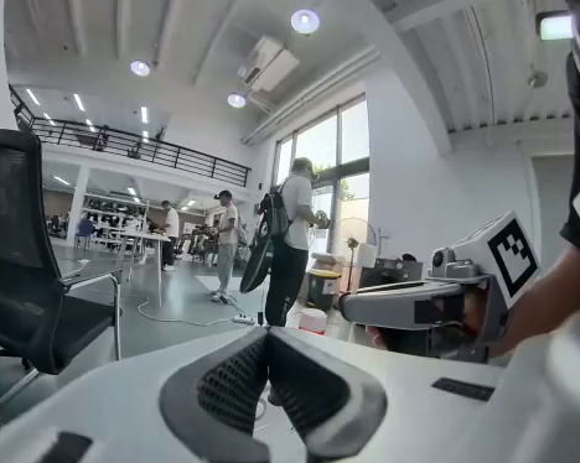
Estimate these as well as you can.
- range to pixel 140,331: 1.08 m.
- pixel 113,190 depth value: 4.19 m.
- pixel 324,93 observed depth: 3.97 m.
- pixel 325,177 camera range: 4.20 m.
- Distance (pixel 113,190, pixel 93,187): 0.63 m.
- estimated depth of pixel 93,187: 3.73 m.
